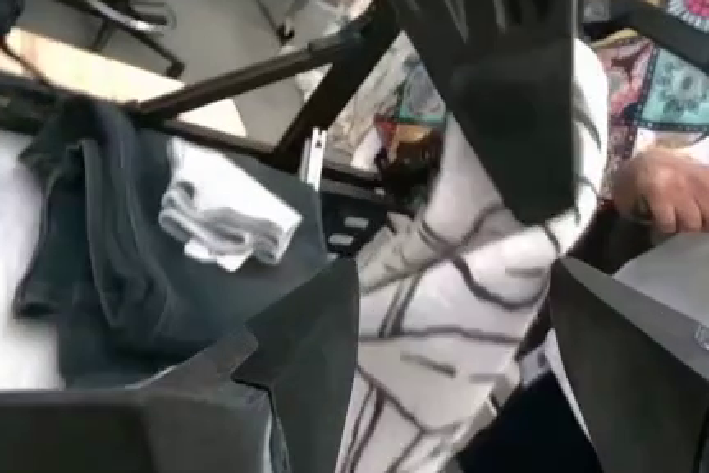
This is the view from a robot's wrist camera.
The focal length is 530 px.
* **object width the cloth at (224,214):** 0.120 meters
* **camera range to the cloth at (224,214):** 0.465 meters
